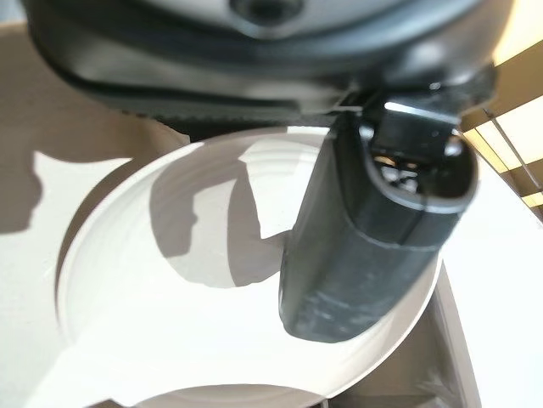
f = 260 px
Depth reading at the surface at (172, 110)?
The camera is 0.066 meters from the surface at (172, 110).
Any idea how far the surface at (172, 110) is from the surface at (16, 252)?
0.112 meters
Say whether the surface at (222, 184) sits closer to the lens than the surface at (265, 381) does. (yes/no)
yes
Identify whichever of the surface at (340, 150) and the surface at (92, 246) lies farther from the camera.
I think the surface at (92, 246).
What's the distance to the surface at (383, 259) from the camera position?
Maybe 0.065 meters.
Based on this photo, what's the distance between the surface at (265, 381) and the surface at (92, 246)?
roughly 0.132 meters
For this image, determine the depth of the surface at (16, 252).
Close to 0.115 meters.
